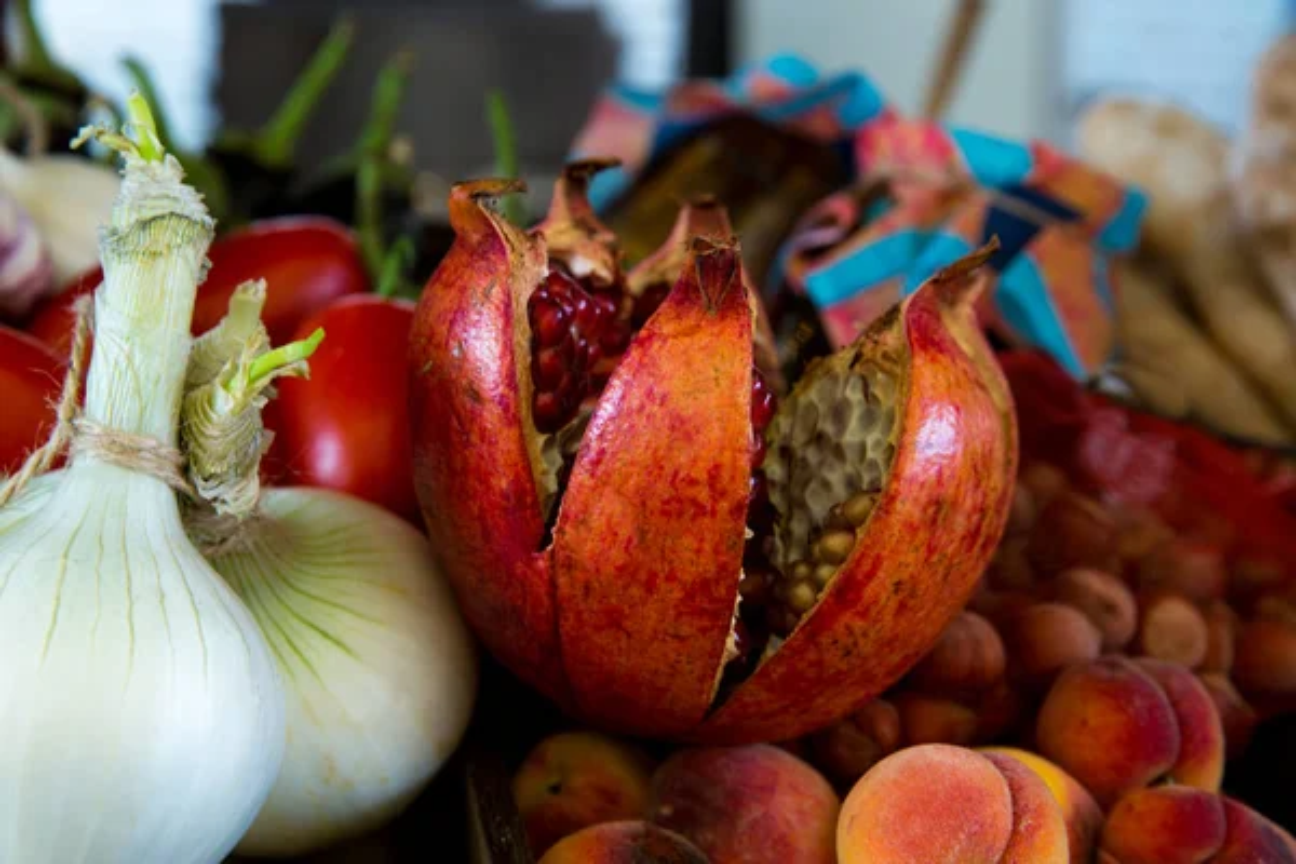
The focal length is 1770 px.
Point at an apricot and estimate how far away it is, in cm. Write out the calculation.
Location: (1130, 726)
Edge pixels: (1040, 716), (1223, 741)
Apparent size = √((1223 − 1040)² + (741 − 716)²) = 185 px
Real size ≈ 3.5 cm
Distance = focal length × real size ÷ apparent size = 1770 × 3.5 ÷ 185 = 33.5 cm
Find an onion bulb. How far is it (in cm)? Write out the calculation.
Location: (348, 662)
Edge pixels: (335, 493), (366, 830)
Apparent size = √((366 − 335)² + (830 − 493)²) = 338 px
Real size ≈ 6.2 cm
Distance = focal length × real size ÷ apparent size = 1770 × 6.2 ÷ 338 = 32.5 cm
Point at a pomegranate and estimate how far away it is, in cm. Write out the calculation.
Location: (696, 474)
Edge pixels: (411, 357), (973, 586)
Apparent size = √((973 − 411)² + (586 − 357)²) = 607 px
Real size ≈ 10.7 cm
Distance = focal length × real size ÷ apparent size = 1770 × 10.7 ÷ 607 = 31.2 cm
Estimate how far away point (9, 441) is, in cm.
33.9
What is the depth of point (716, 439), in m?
0.293
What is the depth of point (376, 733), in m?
0.320
